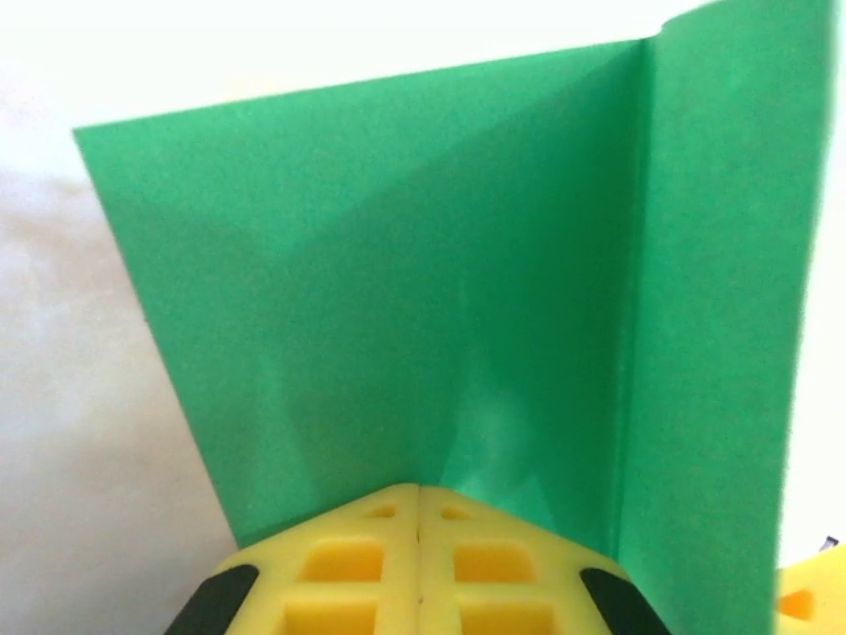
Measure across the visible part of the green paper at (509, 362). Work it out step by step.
Actual size ≈ 7.2 cm
Edge pixels: (191, 425), (798, 306)
Apparent size = sqrt((798 - 191)^2 + (425 - 306)^2) = 619 px
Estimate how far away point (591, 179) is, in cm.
8.3
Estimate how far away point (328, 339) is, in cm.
7.0
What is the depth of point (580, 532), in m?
0.104
